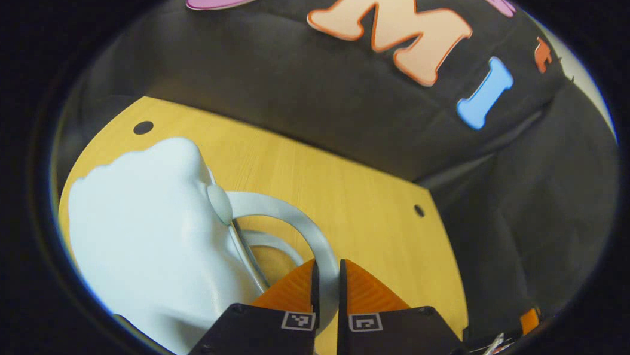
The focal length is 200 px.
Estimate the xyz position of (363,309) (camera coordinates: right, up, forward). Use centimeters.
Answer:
(2.2, -7.5, 7.2)

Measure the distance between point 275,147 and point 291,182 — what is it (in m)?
0.124

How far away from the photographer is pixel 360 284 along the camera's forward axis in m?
0.099

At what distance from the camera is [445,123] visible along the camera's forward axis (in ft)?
1.450

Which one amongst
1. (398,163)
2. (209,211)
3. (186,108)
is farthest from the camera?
(398,163)

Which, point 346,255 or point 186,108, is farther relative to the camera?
point 186,108

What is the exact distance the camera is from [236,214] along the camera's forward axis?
0.127 m

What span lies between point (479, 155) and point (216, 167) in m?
0.841

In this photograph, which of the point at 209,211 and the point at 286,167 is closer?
the point at 209,211

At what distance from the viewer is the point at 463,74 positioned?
1.030 feet

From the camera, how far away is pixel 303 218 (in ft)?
0.475

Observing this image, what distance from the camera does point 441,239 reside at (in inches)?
19.84

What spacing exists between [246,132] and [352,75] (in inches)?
11.65

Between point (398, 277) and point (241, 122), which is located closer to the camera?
point (398, 277)

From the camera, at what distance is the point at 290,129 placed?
48.9 cm

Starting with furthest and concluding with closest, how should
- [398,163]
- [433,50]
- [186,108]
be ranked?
[398,163]
[186,108]
[433,50]

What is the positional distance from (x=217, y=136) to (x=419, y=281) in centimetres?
61.3

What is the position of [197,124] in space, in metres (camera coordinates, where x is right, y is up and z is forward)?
(-0.296, 0.149, 0.397)

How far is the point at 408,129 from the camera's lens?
0.473 m

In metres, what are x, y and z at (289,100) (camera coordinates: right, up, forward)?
(-0.064, 0.205, 0.418)

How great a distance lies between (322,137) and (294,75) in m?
0.208

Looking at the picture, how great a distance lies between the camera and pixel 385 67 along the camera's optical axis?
0.337 metres

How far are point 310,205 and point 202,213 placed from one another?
286 millimetres
